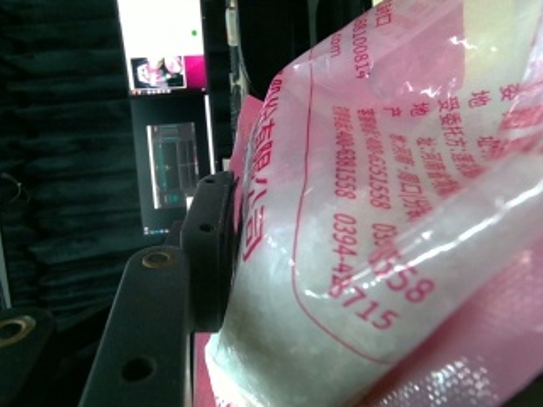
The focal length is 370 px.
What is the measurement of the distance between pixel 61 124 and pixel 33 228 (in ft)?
2.698

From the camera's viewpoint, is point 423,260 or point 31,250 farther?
point 31,250

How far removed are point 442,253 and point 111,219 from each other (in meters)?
2.974

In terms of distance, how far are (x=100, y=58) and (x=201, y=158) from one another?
3.939 feet

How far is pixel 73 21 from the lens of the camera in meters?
2.552

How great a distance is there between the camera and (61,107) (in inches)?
103.57

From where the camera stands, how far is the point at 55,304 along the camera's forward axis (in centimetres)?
282.5

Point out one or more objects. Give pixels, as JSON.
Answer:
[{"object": "bag", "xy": [423, 211]}]

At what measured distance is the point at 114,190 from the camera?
273.0 centimetres

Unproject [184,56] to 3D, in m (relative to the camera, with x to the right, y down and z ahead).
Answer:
(-0.512, -0.859, 2.131)

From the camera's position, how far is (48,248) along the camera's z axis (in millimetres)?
2762

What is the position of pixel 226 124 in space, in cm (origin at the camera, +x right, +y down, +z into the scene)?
(-26.8, -46.7, 217.3)

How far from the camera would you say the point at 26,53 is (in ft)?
8.423

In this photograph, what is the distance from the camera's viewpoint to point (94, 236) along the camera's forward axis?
2.772 m

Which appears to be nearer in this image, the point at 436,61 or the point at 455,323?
the point at 455,323

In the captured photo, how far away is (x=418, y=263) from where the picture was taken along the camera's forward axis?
0.067 meters

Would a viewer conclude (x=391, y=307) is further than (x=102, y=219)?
No

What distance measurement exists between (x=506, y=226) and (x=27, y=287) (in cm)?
341.6
